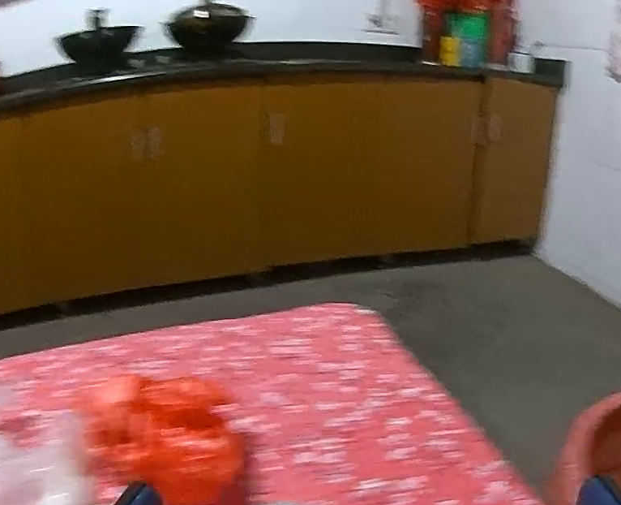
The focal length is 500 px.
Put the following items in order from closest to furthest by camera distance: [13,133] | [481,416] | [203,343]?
[203,343], [481,416], [13,133]

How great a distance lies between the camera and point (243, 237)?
5.439ft

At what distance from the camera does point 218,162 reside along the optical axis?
1.552m

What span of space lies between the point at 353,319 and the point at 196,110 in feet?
3.884

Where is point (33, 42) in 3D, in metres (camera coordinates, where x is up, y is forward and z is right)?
(0.890, 1.678, -1.130)

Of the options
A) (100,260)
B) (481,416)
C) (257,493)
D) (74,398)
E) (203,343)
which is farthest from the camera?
(100,260)

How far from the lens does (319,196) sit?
1.676m

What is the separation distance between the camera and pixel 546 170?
6.083 feet

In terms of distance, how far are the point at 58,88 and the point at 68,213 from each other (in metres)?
0.399

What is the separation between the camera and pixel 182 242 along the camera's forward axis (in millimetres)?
1607

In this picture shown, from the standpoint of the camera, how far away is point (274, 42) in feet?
6.437

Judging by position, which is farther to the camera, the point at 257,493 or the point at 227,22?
the point at 227,22

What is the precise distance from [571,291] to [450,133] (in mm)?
742

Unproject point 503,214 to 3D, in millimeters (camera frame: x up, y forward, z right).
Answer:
(167, 1881, 758)

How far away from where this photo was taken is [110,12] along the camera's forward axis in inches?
68.44

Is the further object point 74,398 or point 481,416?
point 481,416

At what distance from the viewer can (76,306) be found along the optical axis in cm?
165.0

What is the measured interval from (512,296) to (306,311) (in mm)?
1343

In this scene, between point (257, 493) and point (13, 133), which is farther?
point (13, 133)

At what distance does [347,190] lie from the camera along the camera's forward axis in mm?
1693

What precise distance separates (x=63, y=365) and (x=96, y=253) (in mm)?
1215

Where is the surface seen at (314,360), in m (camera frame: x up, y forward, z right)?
(-0.091, 0.417, 0.003)

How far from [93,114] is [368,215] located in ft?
3.226
